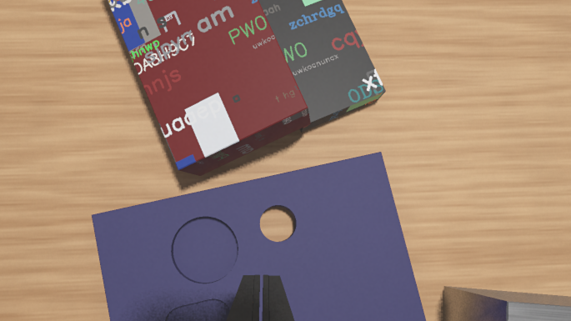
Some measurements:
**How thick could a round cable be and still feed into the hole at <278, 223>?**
2.2 cm

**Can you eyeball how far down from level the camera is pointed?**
77 degrees

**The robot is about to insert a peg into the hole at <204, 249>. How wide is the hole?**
4.0 cm

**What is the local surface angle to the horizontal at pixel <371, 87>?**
0 degrees

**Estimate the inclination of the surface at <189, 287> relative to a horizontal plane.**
0 degrees

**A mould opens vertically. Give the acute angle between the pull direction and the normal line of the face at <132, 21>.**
12 degrees

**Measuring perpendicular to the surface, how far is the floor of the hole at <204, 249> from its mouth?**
0.6 cm

